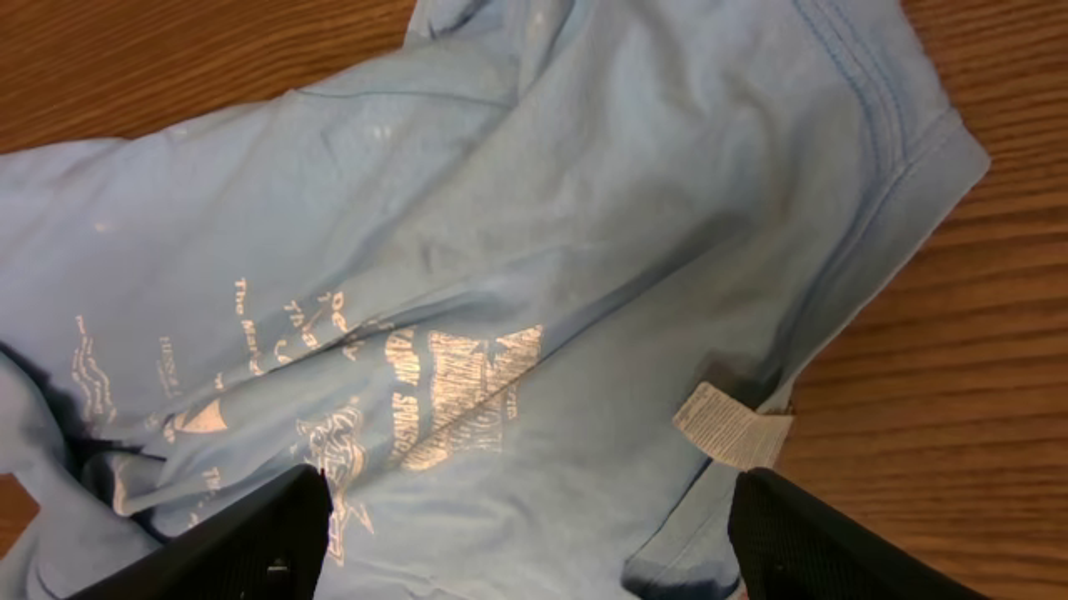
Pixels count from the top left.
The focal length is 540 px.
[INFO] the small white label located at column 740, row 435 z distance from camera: 211 mm.
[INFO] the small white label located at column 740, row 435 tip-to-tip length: 41 mm.
